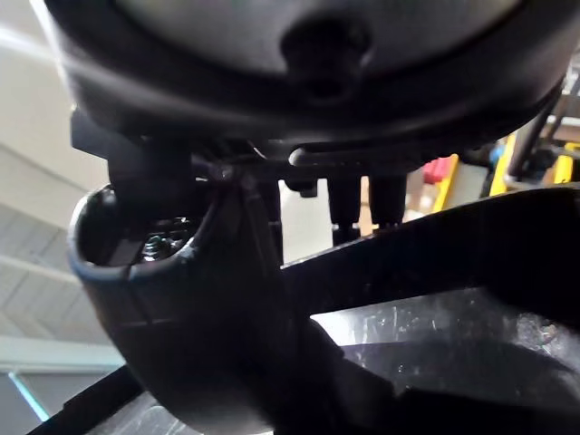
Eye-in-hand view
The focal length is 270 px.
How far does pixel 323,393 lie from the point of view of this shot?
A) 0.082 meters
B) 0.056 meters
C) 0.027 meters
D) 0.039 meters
A) 0.082 meters
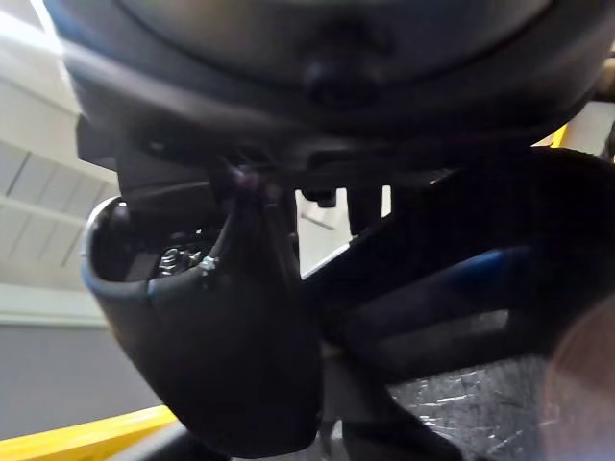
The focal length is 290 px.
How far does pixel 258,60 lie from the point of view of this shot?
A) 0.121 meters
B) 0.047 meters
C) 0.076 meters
B) 0.047 meters
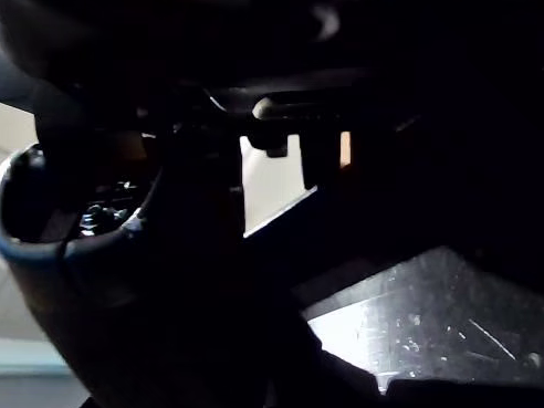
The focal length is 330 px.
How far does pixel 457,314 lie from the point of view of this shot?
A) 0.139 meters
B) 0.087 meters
B) 0.087 meters
